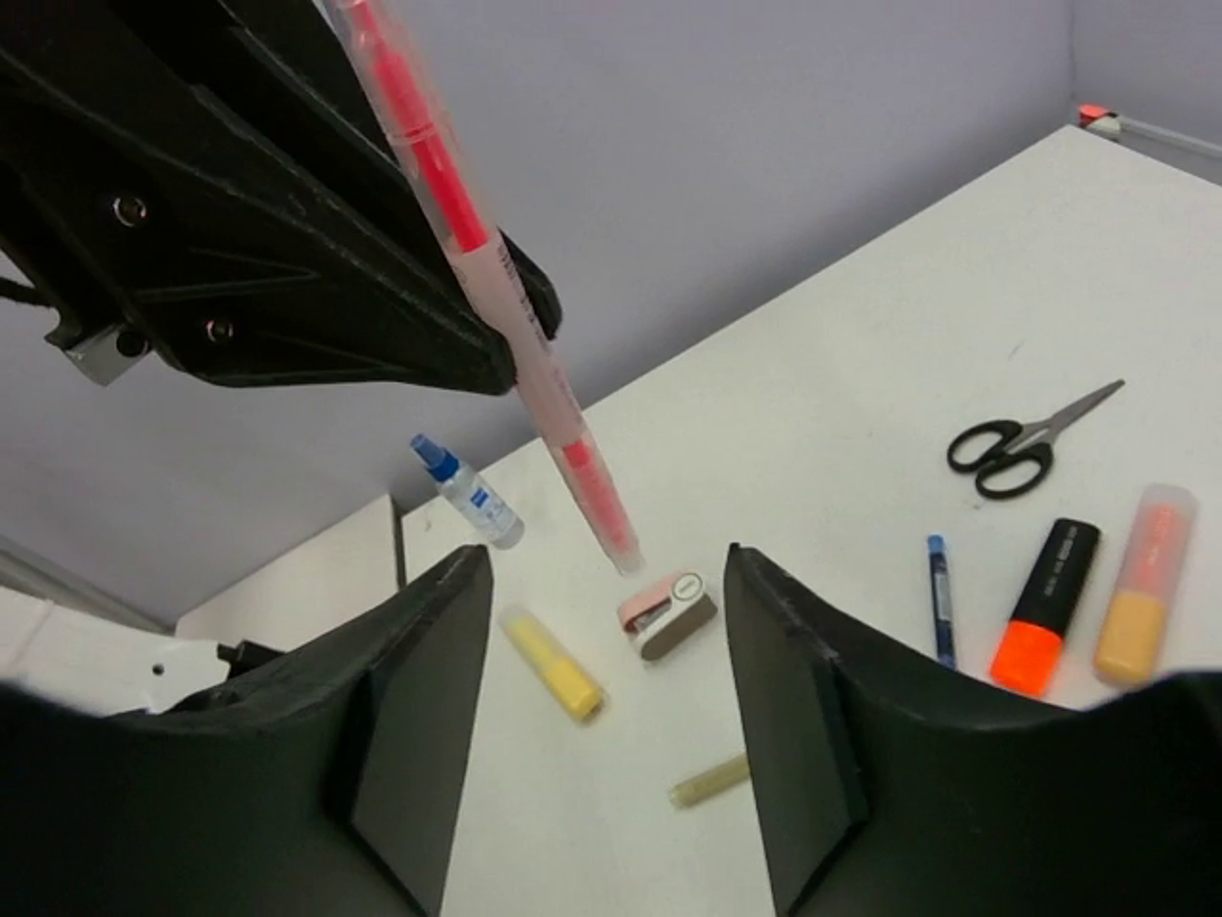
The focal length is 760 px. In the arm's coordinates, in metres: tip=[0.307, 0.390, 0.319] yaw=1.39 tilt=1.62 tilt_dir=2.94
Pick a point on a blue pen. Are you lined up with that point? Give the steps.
Blue pen: pixel (940, 577)
Where the gripper would land if it went straight down: below the picture
Gap right in the picture ≈ 0.073 m
Gap up in the picture ≈ 0.169 m
Picture right, in the arm's axes = (cos(yaw), sin(yaw)) = (cos(1.39), sin(1.39)) = (0.180, 0.984)
Picture up, in the arm's axes = (-sin(yaw), cos(yaw)) = (-0.984, 0.180)
Move = gap right · picture right + gap up · picture up = 0.073 · (0.180, 0.984) + 0.169 · (-0.984, 0.180) = (-0.153, 0.102) m
New position = tip + move = (0.307, 0.390) + (-0.153, 0.102) = (0.154, 0.492) m
Length of the move = √((-0.153)² + 0.102²) = 0.184 m
Lined up (within 0.02 m)? 0.184 ≥ 0.02, so no
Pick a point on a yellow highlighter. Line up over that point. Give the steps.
Yellow highlighter: pixel (558, 669)
Where the gripper would land if it went straight down: below the picture
Gap right in the picture ≈ -0.179 m
Gap up in the picture ≈ 0.165 m
Picture right, in the arm's axes = (cos(yaw), sin(yaw)) = (cos(1.39), sin(1.39)) = (0.180, 0.984)
Picture up, in the arm's axes = (-sin(yaw), cos(yaw)) = (-0.984, 0.180)
Move = gap right · picture right + gap up · picture up = -0.179 · (0.180, 0.984) + 0.165 · (-0.984, 0.180) = (-0.195, -0.146) m
New position = tip + move = (0.307, 0.390) + (-0.195, -0.146) = (0.112, 0.244) m
Length of the move = √((-0.195)² + (-0.146)²) = 0.244 m
Lined up already (within 0.02 m)? 0.244 ≥ 0.02, so no
